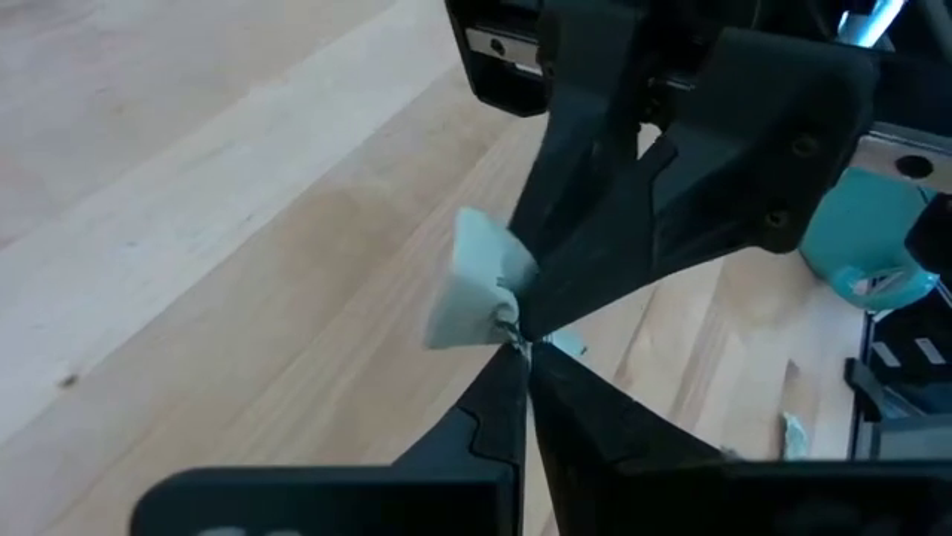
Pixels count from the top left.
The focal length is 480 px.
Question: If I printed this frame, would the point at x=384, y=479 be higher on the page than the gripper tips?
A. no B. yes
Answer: A.

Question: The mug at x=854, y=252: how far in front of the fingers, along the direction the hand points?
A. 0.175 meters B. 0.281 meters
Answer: B.

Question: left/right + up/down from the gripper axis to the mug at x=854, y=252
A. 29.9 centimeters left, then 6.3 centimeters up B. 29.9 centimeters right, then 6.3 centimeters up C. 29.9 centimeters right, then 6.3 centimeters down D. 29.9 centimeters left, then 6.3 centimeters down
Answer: C.

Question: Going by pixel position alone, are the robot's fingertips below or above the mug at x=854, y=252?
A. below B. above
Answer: A.

